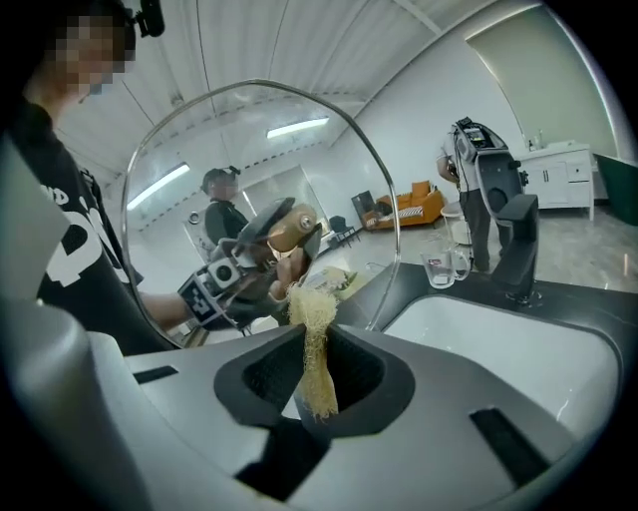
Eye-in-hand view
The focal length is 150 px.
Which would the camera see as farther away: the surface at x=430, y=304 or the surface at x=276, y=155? the surface at x=276, y=155
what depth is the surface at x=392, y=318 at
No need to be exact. 0.3 meters
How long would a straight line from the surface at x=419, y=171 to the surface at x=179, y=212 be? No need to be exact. 5.3 meters
